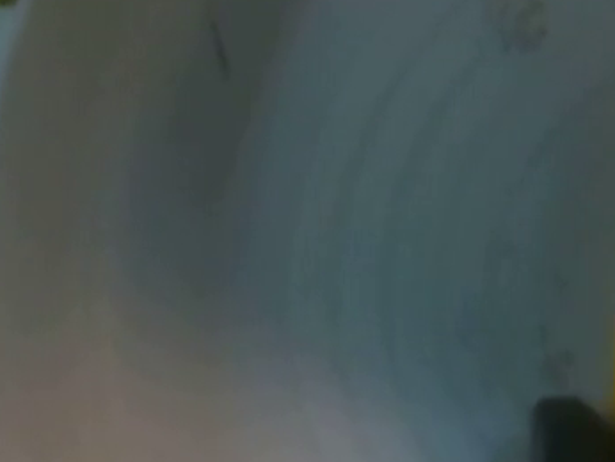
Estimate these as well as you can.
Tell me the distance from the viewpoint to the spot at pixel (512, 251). Around 14.9 centimetres
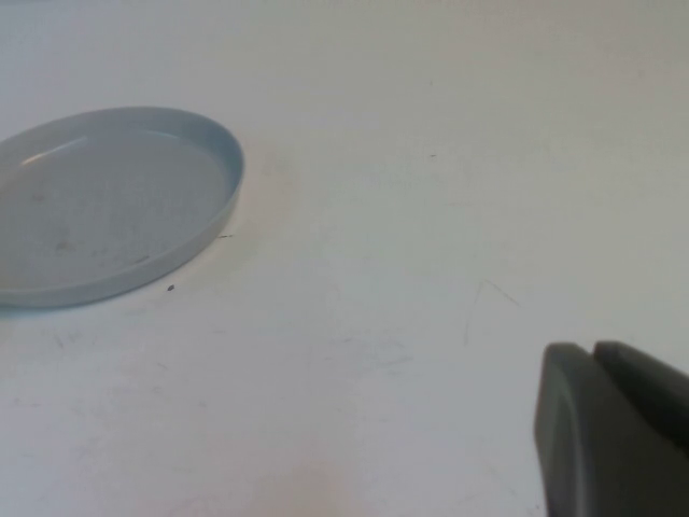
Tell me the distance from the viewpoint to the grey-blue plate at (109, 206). Around 41.5 centimetres
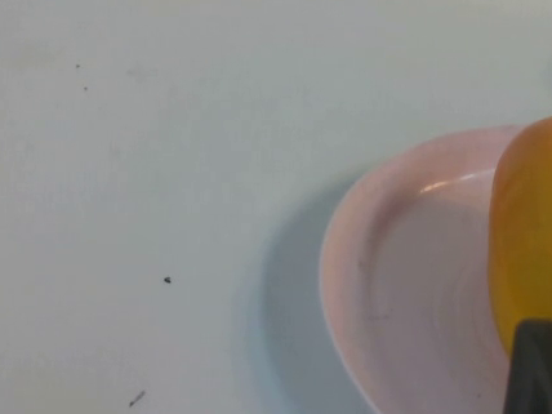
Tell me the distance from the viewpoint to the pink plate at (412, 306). Around 27.5 centimetres
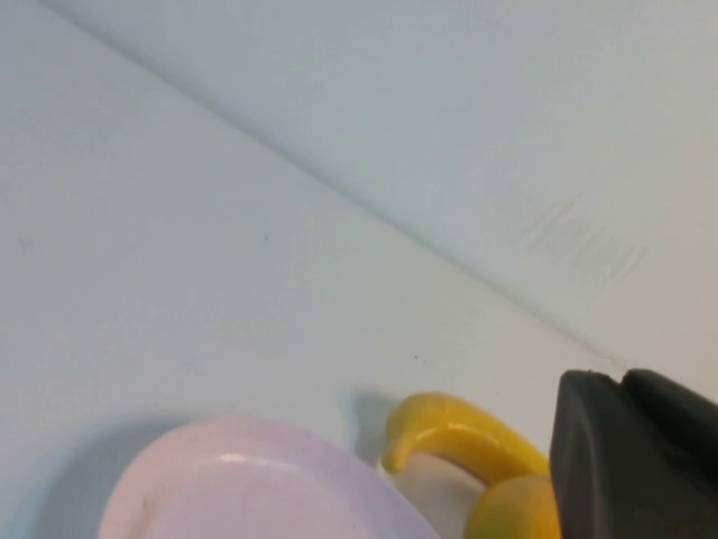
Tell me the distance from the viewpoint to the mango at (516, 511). Around 34.6 centimetres
